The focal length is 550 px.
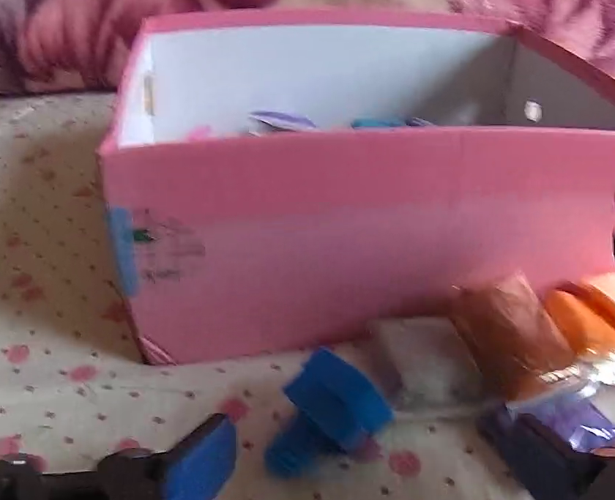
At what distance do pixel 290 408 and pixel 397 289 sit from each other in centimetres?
7.0

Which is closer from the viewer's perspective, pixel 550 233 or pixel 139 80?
pixel 550 233

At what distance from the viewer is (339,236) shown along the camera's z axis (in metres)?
0.21

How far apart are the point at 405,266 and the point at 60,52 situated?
0.43 meters

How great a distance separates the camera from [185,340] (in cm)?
23.1

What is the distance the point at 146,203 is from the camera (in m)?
0.19

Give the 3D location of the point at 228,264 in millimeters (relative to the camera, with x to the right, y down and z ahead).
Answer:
(-31, 5, 212)

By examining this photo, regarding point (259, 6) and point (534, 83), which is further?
point (259, 6)

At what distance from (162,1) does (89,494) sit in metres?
0.49

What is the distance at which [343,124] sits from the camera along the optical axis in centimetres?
40.1

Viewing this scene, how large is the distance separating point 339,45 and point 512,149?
0.653 feet

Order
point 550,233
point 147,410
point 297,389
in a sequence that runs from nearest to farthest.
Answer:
1. point 297,389
2. point 147,410
3. point 550,233

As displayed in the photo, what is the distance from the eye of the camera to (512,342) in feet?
0.70

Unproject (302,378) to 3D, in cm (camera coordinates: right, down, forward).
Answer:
(-0.2, 4.6, 19.4)

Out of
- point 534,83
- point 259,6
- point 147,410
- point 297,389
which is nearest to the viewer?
point 297,389

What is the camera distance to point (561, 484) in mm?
97

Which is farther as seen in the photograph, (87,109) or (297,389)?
(87,109)

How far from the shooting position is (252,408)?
218 mm

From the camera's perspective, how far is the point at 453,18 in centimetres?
36.8

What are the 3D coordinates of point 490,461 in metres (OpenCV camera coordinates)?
(0.070, 0.082, 0.192)

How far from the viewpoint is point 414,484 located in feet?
0.61

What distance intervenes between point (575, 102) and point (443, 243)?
0.18 m
